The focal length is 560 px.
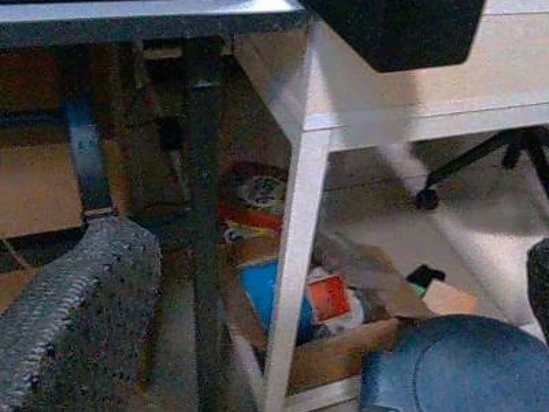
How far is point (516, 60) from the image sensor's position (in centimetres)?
52.1

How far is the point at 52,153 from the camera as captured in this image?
59.0 cm

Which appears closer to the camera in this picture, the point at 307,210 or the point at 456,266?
the point at 307,210

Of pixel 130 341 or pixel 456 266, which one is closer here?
pixel 130 341

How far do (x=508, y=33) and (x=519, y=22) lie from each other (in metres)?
0.013

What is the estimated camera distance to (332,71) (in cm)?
46.4

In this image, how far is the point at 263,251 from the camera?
1.004 meters

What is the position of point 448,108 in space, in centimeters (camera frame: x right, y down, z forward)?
(17.0, -9.5, 53.4)

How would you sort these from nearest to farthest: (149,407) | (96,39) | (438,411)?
(96,39) < (438,411) < (149,407)

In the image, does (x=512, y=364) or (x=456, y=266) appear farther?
(x=456, y=266)

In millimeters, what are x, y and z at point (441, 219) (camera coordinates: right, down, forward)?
(409, 33, 1341)

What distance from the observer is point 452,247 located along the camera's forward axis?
1.271 m

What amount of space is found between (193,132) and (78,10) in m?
0.170

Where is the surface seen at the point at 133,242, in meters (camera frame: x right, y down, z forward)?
(-0.023, 0.006, 0.092)

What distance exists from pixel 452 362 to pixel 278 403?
0.887ft

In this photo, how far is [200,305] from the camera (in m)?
0.657

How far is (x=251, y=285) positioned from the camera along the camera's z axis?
2.969 ft

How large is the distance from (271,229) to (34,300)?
98.9 centimetres

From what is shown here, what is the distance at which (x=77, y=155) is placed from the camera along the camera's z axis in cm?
51.8

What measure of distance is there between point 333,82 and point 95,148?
22.8cm

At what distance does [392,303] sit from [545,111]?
17.29 inches

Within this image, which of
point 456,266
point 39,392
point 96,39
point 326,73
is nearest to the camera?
point 39,392

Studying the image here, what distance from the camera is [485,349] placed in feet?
2.218
